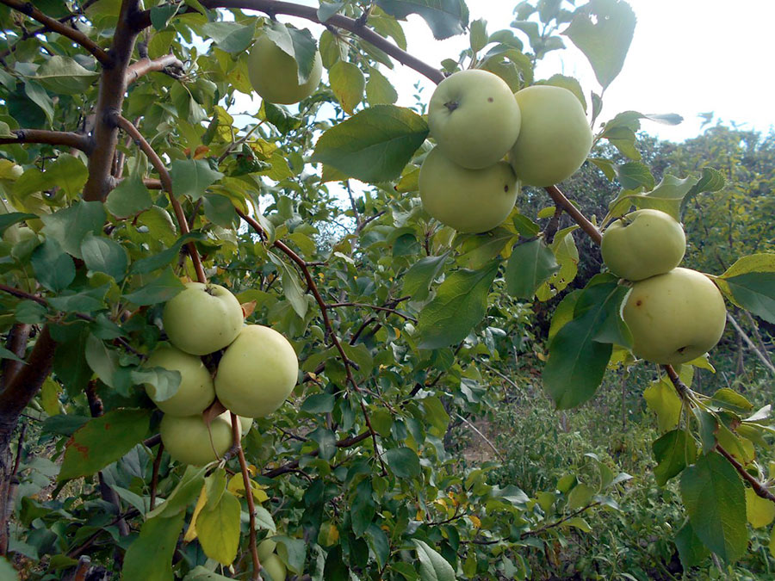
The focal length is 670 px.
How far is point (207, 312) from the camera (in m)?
0.452
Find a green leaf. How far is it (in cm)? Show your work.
Location: (373, 143)
Opposite edges: (312, 159), (427, 128)
Size in pixels = √((427 - 312)² + (159 - 128)²) = 119 px
Actual size ≈ 8.1 cm
Depth = focal length · actual size / size in pixels = 670 · 8.1 / 119 = 45.6 cm
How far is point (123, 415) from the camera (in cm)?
47.5
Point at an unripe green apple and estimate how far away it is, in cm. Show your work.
Location: (549, 136)
Opposite edges: (544, 186), (554, 87)
Size in pixels = √((554 - 544)² + (186 - 87)²) = 100 px
Actual size ≈ 6.4 cm
Depth = focal length · actual size / size in pixels = 670 · 6.4 / 100 = 42.9 cm
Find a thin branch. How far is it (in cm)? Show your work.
Location: (166, 188)
Opposite edges: (116, 114), (206, 282)
Size in pixels = √((206 - 116)² + (282 - 114)²) = 191 px
Actual size ≈ 14.5 cm
Depth = focal length · actual size / size in pixels = 670 · 14.5 / 191 = 50.9 cm
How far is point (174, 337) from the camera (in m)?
0.461
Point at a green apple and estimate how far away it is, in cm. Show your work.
Location: (674, 316)
Opposite edges: (631, 330), (723, 300)
Size in pixels = √((723 - 631)² + (330 - 300)²) = 97 px
Actual size ≈ 6.6 cm
Depth = focal length · actual size / size in pixels = 670 · 6.6 / 97 = 45.6 cm
